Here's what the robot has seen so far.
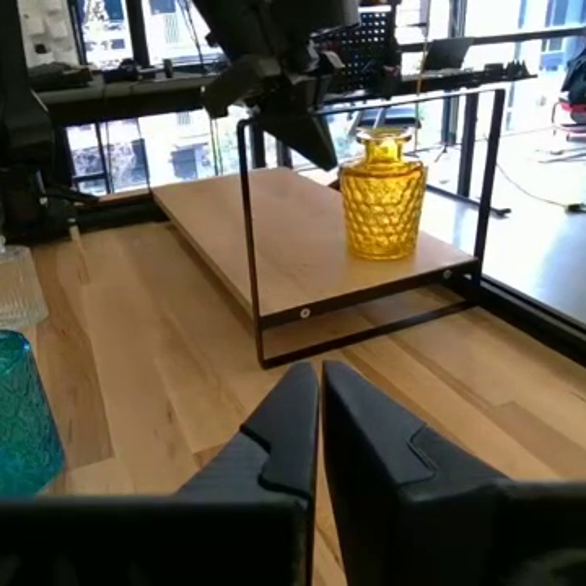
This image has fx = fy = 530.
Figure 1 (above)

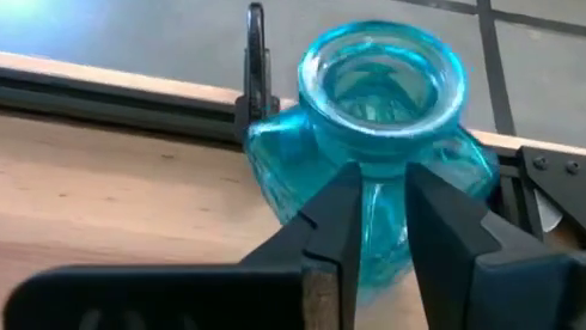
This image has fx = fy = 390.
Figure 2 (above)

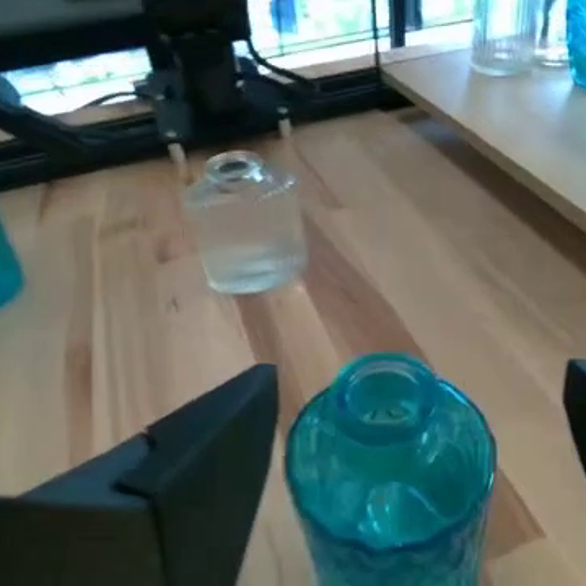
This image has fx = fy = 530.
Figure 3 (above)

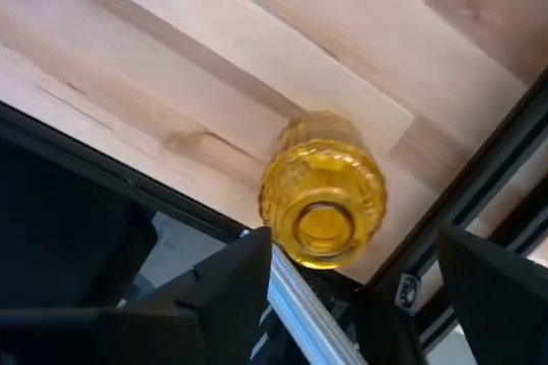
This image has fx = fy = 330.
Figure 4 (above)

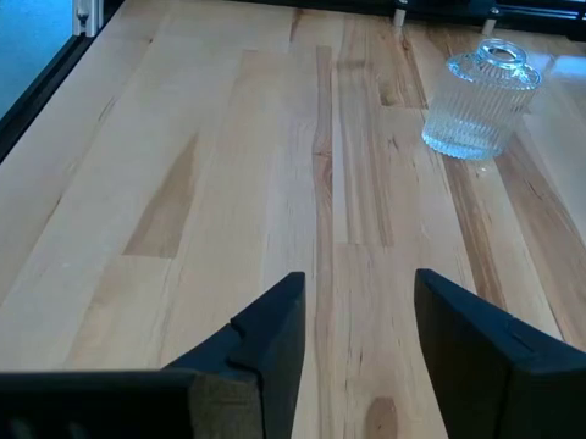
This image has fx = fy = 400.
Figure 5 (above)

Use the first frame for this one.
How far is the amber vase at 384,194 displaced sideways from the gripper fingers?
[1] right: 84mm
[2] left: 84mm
[1]
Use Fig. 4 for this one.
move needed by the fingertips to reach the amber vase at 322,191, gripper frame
left: 11mm; up: 8mm; forward: 22mm
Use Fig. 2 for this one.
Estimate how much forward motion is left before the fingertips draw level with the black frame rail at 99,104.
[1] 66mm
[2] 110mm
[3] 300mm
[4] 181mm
[2]
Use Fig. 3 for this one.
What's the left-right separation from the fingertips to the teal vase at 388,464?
left: 7mm
